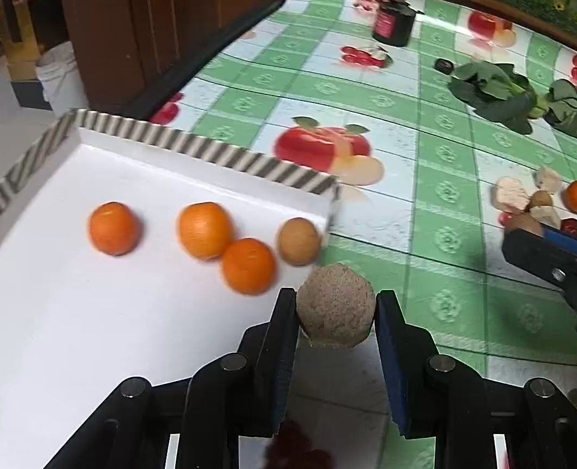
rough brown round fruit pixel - 336,312
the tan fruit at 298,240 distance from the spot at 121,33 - 142.9 centimetres.
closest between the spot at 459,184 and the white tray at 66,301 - The white tray at 66,301.
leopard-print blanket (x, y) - Not found.
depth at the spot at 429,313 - 19.0 centimetres.
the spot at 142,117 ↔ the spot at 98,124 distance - 6.0 centimetres.
